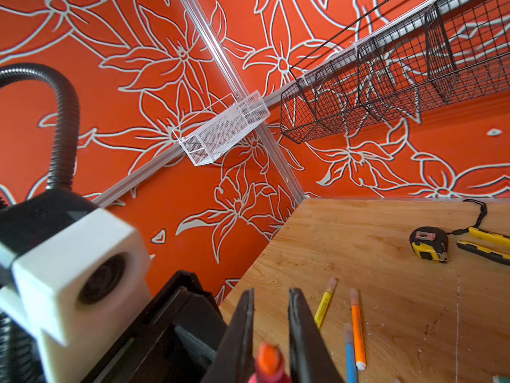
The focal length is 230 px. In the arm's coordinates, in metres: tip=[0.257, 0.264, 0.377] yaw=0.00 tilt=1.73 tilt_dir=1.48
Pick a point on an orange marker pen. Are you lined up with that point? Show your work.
Orange marker pen: pixel (357, 327)
Spot straight below the gripper: below the picture
Error right in the picture ≈ -0.024 m
Error up in the picture ≈ 0.251 m
Picture right, in the arm's axes = (cos(yaw), sin(yaw)) = (cos(0.00), sin(0.00)) = (1.000, 0.000)
Picture up, in the arm's axes = (-sin(yaw), cos(yaw)) = (0.000, 1.000)
Move = error right * picture right + error up * picture up = -0.024 * (1.000, 0.000) + 0.251 * (0.000, 1.000) = (-0.024, 0.251) m
Target = tip + move = (0.257, 0.264) + (-0.024, 0.251) = (0.233, 0.515) m
Distance to move = sqrt((-0.024)^2 + 0.251^2) = 0.252 m
Lined up (within 0.02 m)? 0.252 >= 0.02, so no
